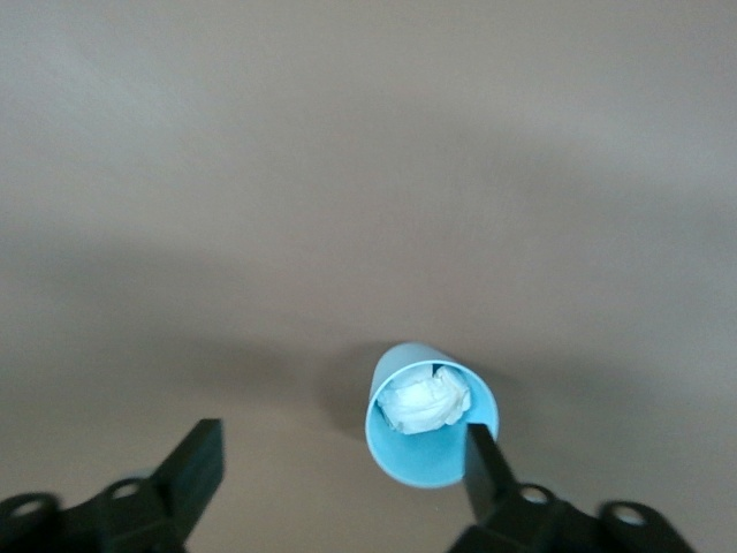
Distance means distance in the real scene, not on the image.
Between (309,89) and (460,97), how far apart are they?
0.10m

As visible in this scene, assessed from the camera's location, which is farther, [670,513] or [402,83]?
[670,513]

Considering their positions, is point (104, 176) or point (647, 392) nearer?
point (104, 176)

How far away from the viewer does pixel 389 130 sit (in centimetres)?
31.2

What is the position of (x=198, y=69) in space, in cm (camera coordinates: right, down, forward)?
(-11.8, -14.4, 30.1)

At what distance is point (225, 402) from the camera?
1.072ft

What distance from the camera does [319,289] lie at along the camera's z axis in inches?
12.66

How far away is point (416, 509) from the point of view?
1.125ft

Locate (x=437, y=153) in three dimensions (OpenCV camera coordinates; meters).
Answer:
(0.046, -0.090, 0.315)

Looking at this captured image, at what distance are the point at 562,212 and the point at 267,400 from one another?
25.6 centimetres

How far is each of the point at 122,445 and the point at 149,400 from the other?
40 mm

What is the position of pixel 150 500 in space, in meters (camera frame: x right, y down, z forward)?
(-0.052, 0.051, 0.104)

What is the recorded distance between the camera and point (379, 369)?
1.028ft

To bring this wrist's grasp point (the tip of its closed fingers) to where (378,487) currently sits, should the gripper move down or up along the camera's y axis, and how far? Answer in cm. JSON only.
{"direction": "down", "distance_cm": 9.5}

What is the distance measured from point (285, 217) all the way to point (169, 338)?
12.0 centimetres

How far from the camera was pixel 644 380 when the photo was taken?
342mm

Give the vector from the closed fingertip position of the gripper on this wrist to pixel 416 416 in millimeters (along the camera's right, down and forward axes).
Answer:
(40, 29, 139)

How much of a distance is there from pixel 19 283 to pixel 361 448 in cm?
27.1

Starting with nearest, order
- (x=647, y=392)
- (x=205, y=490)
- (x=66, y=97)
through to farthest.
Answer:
1. (x=205, y=490)
2. (x=66, y=97)
3. (x=647, y=392)

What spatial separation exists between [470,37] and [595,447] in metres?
0.32

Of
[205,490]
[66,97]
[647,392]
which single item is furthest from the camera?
[647,392]

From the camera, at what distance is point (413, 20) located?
304 mm

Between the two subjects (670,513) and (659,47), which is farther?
(670,513)

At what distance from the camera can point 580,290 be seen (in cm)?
33.1

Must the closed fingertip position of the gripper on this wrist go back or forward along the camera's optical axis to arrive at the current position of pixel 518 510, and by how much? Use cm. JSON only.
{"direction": "back", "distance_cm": 6.3}

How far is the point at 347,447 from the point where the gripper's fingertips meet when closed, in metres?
0.18

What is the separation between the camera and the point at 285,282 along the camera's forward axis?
0.32 m
